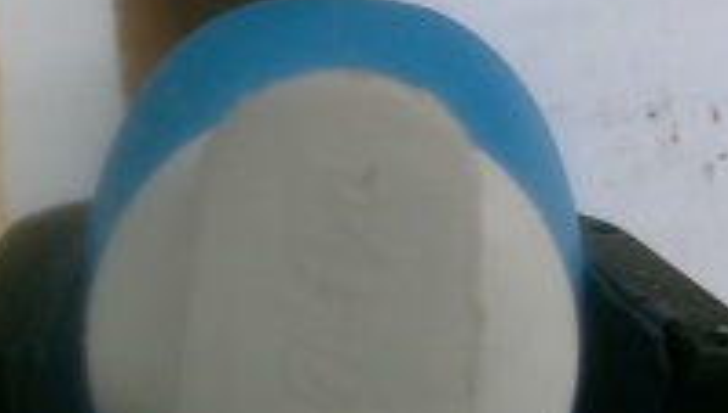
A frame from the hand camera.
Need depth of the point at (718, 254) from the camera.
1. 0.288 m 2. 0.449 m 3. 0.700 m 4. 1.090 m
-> 2
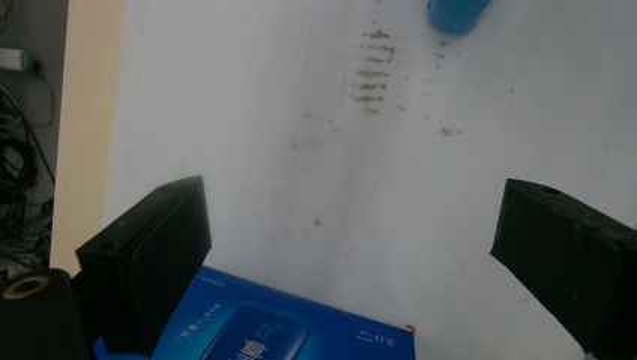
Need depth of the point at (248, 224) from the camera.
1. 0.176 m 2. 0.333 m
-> 2
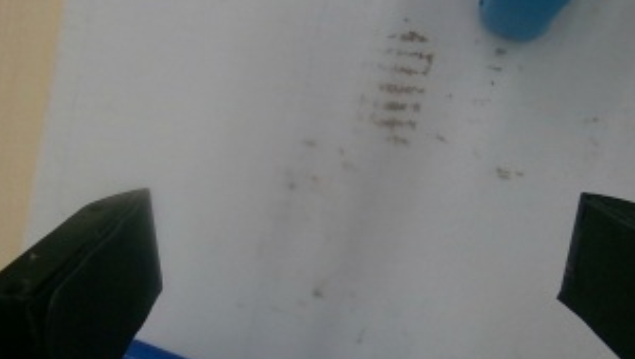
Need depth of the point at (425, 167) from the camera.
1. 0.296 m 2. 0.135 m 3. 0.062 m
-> 1
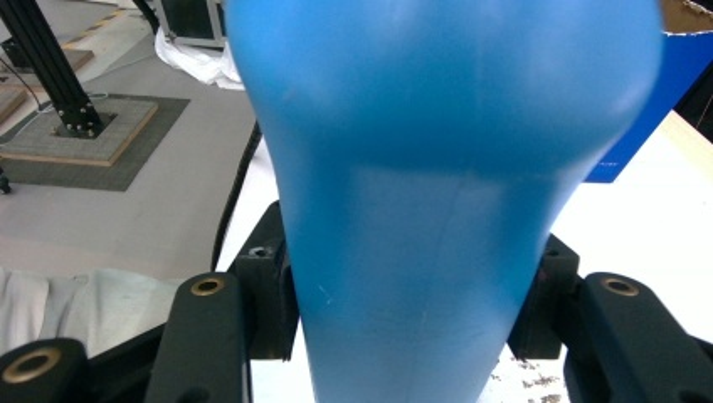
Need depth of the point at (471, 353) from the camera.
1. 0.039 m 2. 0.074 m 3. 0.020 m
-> 2
